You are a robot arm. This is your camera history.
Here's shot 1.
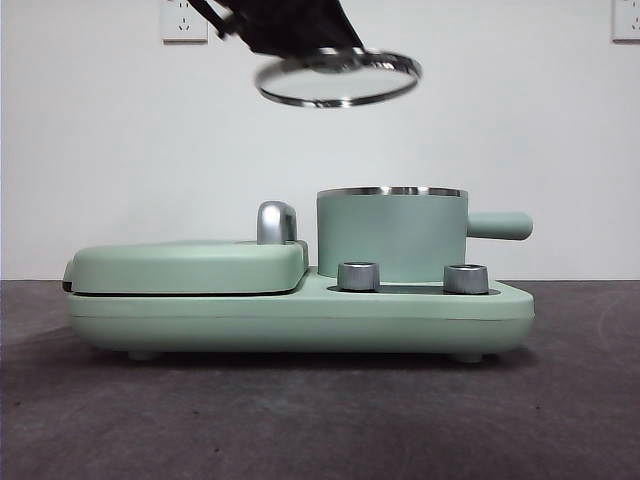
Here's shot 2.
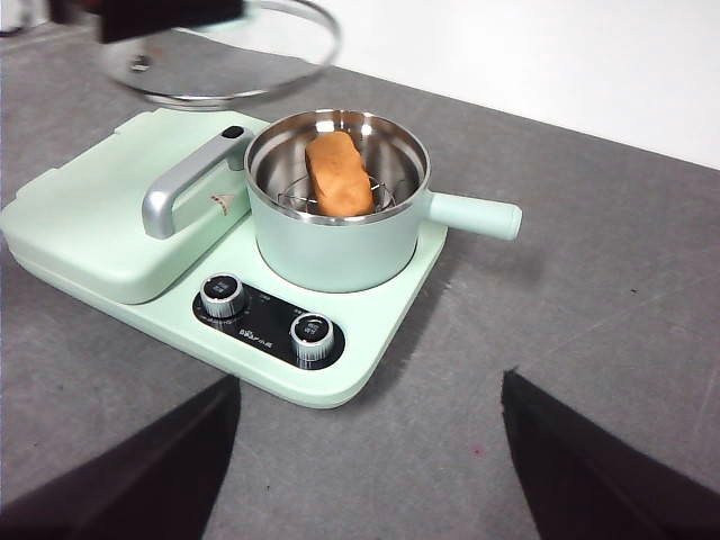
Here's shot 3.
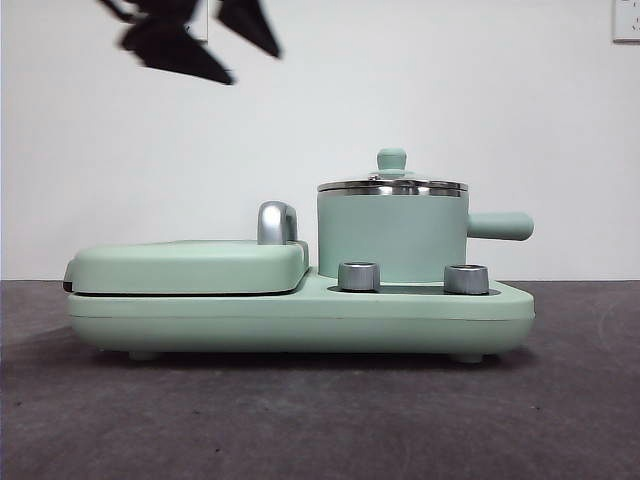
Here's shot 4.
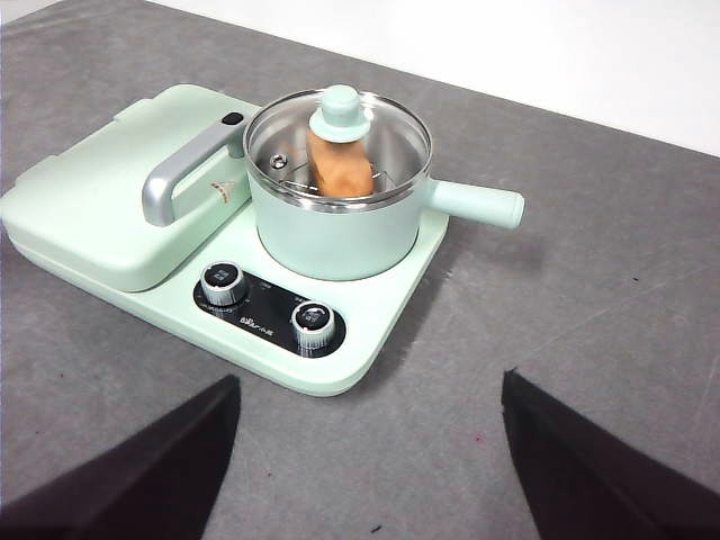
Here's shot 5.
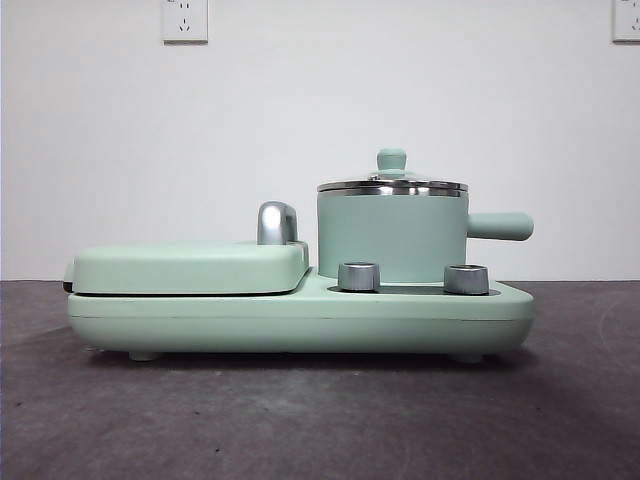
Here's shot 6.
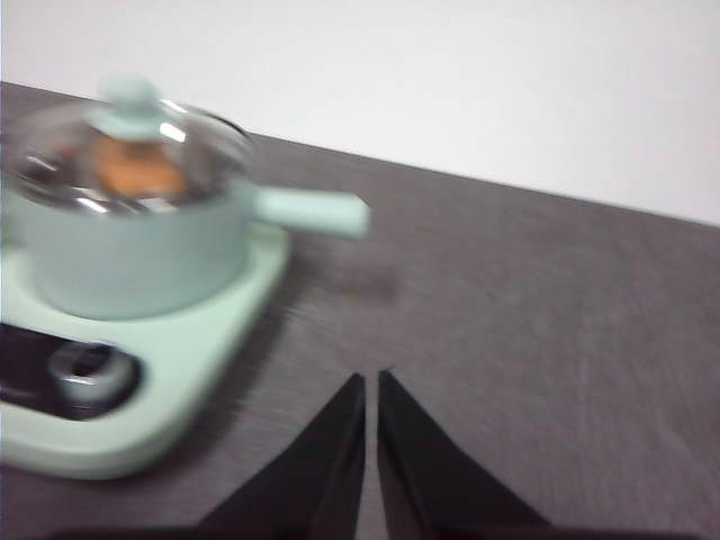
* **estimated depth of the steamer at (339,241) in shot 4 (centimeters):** 39.9
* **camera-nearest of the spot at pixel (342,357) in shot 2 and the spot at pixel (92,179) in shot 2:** spot at pixel (342,357) in shot 2
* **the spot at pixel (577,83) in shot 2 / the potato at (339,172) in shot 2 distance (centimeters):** 45.6
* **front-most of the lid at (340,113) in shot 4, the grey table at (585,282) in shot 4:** lid
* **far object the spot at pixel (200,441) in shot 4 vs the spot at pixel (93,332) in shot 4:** spot at pixel (93,332) in shot 4
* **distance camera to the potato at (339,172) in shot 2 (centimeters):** 42.3
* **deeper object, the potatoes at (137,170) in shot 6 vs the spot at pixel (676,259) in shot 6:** spot at pixel (676,259) in shot 6
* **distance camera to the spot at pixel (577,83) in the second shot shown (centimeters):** 70.4
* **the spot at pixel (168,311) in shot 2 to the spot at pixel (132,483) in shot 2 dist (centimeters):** 36.1
